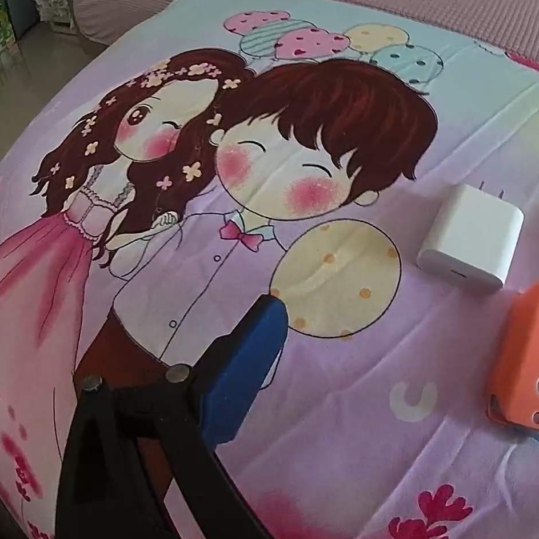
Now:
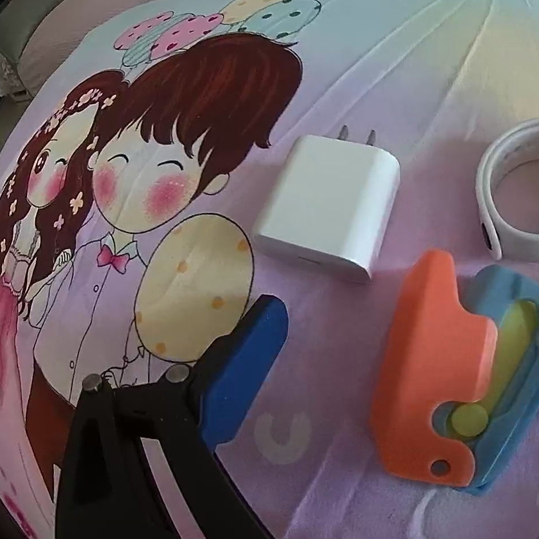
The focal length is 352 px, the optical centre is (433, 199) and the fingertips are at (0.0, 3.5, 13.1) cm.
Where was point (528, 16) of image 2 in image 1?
out of view
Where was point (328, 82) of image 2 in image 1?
[458, 138]
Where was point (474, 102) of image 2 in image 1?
out of view
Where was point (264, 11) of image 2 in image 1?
[391, 50]
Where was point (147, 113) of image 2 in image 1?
[283, 111]
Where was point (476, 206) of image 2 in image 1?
out of view
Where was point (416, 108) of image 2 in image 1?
[522, 178]
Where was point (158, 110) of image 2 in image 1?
[296, 113]
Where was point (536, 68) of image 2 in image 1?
out of view
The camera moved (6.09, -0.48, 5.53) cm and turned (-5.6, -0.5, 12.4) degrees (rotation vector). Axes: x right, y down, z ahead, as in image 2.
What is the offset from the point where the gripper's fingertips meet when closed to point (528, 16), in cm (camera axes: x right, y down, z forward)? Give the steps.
Match in image 1: out of view, so can't triangulate
Estimated depth ≈ 21.3 cm
Right of the camera ≈ 6.5 cm
Down from the camera ≈ -12.6 cm
From the fingertips = (right, down, depth) − fingertips = (6.5, -12.6, 21.3) − (0.0, 3.5, 13.1) = (6.5, -16.1, 8.2) cm
Would the fingertips close on that exact spot? no
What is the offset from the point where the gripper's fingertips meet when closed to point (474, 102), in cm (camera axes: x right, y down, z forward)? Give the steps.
Match in image 1: out of view, so can't triangulate
Estimated depth ≈ 16.3 cm
Right of the camera = (x − centre x) × depth ÷ focal length = (474 − 433) × 16.3 ÷ 352 = 1.9 cm
Down from the camera = (y − centre y) × depth ÷ focal length = (102 − 199) × 16.3 ÷ 352 = -4.5 cm
From the fingertips = (right, down, depth) − fingertips = (1.9, -4.5, 16.3) − (0.0, 3.5, 13.1) = (1.9, -8.0, 3.2) cm
Would the fingertips close on that exact spot? no
